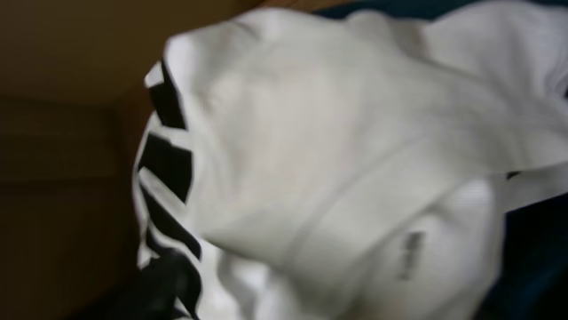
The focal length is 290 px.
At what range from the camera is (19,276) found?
34.5 centimetres

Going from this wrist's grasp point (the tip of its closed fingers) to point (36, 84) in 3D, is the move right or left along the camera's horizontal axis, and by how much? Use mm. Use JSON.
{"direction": "left", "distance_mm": 308}

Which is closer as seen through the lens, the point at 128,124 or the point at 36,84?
the point at 36,84

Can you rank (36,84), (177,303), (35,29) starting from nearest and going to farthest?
(177,303), (35,29), (36,84)

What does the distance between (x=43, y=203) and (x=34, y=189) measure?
0.020 metres

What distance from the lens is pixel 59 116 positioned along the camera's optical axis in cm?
40.4

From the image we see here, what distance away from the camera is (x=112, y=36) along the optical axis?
1.031 ft

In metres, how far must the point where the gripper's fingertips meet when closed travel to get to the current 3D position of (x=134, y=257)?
0.436

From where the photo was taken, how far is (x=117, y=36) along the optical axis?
31.8cm

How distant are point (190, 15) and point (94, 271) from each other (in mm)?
366

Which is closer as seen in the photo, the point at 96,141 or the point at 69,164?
the point at 69,164

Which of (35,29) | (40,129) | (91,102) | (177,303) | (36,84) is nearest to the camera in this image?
(177,303)

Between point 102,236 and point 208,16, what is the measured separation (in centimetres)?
34.0

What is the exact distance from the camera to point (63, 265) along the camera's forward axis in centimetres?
37.7

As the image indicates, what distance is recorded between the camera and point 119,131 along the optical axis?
1.477 feet

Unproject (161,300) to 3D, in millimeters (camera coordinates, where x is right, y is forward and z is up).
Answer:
(-34, 80, -39)

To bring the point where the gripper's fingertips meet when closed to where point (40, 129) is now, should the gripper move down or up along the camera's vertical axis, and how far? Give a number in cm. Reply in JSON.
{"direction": "up", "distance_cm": 7.6}

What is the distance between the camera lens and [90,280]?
0.396 metres

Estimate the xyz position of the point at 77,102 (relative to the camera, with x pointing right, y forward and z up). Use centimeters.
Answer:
(-30.4, 42.0, 8.5)

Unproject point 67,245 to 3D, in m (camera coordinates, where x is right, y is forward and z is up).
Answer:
(-0.292, 0.384, -0.114)

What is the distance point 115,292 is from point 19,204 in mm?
412

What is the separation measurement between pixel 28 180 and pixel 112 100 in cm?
15.4

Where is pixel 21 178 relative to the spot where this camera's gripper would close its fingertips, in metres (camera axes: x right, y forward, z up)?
(-0.330, 0.264, 0.012)

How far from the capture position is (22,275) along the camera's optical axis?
13.67 inches

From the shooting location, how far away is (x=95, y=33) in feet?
0.995

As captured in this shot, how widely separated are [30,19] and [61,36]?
29 millimetres
